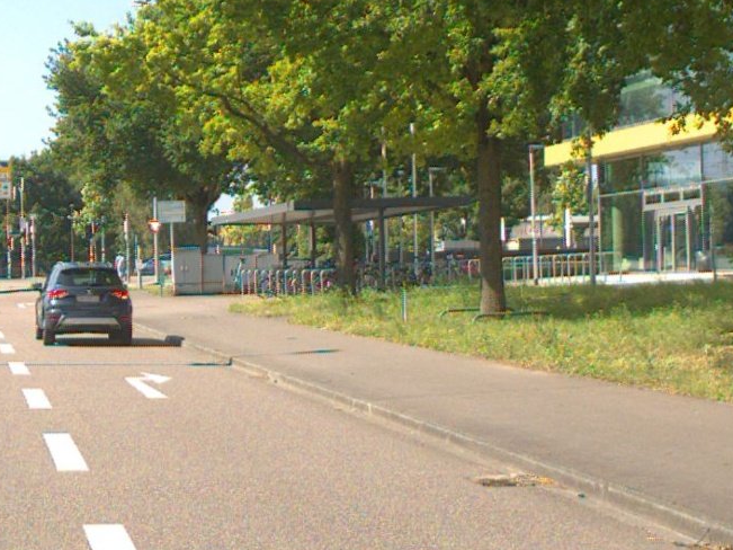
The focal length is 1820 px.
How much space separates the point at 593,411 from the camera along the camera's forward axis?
1720 cm

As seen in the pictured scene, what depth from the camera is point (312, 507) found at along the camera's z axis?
11.7 meters

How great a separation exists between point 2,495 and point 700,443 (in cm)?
541

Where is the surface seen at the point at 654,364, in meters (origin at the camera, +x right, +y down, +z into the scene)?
(3.40, 1.01, 22.14)

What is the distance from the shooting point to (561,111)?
24135 millimetres

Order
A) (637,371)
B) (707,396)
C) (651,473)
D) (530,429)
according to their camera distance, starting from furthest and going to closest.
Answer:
(637,371), (707,396), (530,429), (651,473)

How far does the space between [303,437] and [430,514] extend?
5.23 meters

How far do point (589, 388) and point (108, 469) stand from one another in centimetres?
720

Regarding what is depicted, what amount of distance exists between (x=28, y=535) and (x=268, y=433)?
6.60 meters

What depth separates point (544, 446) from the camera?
14.5 m

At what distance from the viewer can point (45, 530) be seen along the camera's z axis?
10651mm

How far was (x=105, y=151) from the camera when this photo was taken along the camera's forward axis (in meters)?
66.9

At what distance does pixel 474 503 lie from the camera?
12075 mm

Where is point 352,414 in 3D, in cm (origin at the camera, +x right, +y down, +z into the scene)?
(-15, 137, 1883)

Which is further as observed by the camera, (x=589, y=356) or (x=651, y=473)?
(x=589, y=356)

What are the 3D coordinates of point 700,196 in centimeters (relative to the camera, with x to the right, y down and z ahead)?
(1153, -261, 6493)

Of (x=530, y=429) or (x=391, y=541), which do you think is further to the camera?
(x=530, y=429)

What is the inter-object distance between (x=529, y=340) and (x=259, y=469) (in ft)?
42.4

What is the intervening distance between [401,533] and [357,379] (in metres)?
11.7

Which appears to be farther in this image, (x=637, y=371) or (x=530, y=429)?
(x=637, y=371)

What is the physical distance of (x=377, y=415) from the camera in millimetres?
18878

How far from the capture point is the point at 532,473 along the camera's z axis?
13653 millimetres

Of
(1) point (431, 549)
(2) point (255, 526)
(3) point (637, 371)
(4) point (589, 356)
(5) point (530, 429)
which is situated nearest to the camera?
(1) point (431, 549)
